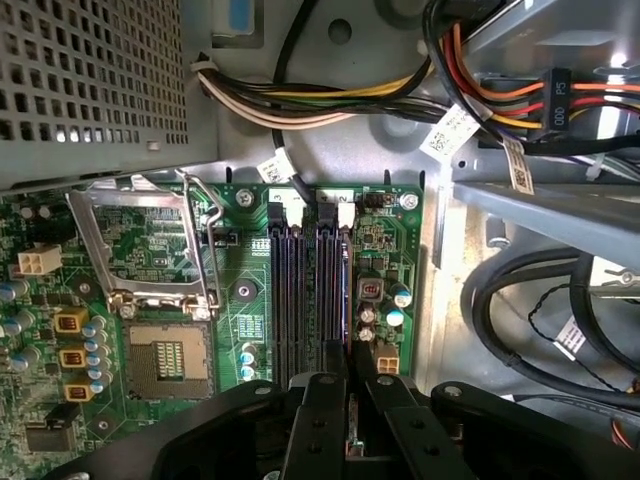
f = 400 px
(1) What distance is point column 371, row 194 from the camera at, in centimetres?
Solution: Roughly 17.0cm from the viewpoint.
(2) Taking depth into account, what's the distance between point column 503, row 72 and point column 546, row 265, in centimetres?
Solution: My estimate is 9.5cm.
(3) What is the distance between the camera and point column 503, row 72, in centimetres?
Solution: It's roughly 15.0cm from the lens.
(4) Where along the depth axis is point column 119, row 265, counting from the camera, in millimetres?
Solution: Somewhere near 181mm.
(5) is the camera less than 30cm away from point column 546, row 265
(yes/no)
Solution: Yes
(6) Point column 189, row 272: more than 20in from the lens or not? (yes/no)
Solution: No
